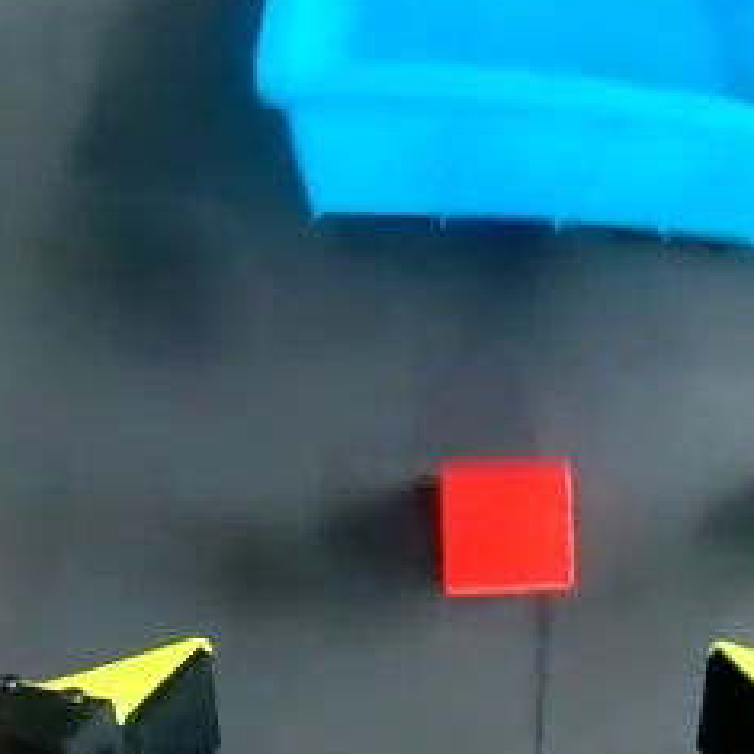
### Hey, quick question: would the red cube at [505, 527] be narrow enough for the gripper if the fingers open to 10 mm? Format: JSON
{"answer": false}

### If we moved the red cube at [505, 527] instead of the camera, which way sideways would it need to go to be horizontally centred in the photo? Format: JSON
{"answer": "left"}

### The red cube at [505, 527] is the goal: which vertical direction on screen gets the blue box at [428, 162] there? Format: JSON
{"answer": "down"}

